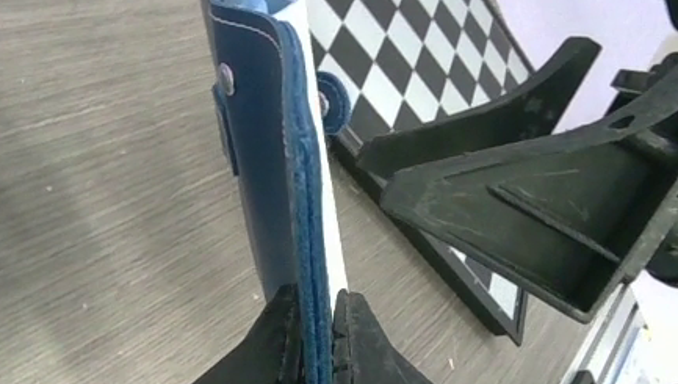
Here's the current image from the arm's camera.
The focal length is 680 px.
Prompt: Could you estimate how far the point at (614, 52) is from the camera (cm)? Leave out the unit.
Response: 71.9

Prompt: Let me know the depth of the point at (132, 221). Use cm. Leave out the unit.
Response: 31.8

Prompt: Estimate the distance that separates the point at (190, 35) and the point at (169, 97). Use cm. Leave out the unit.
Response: 4.6

